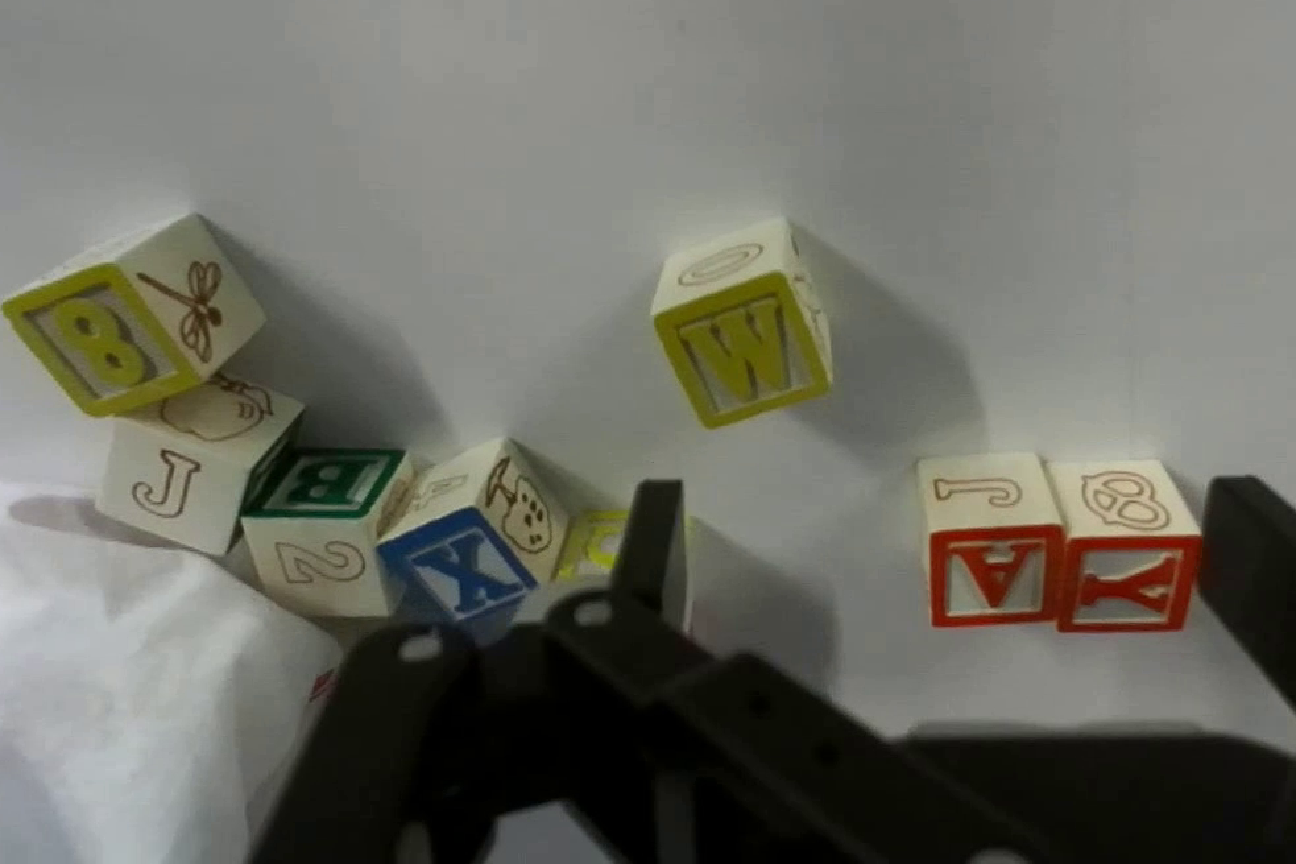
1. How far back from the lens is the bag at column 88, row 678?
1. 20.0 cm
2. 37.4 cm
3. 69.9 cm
1. 20.0 cm
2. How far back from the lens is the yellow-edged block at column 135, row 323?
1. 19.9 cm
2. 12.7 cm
1. 19.9 cm
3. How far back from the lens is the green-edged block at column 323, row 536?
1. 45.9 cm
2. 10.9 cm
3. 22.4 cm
3. 22.4 cm
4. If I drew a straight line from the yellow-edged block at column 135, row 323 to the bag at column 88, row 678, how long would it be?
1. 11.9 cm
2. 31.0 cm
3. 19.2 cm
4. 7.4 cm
4. 7.4 cm
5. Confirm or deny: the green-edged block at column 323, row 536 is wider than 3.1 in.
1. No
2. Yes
1. No
